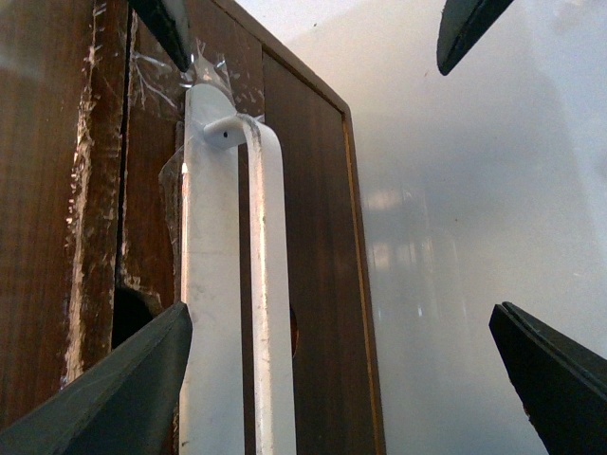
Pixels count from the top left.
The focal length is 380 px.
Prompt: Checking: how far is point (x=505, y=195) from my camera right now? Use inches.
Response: 9.8 in

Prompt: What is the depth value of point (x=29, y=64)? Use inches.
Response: 4.5 in

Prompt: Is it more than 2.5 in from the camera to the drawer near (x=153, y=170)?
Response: yes

